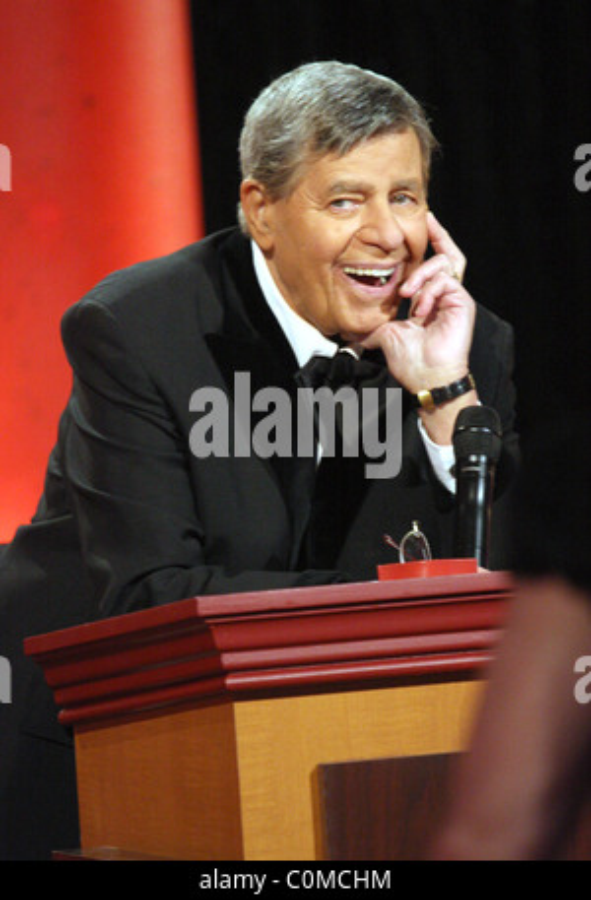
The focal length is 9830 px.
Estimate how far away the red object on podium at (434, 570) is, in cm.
809.9
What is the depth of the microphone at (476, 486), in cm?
823.3
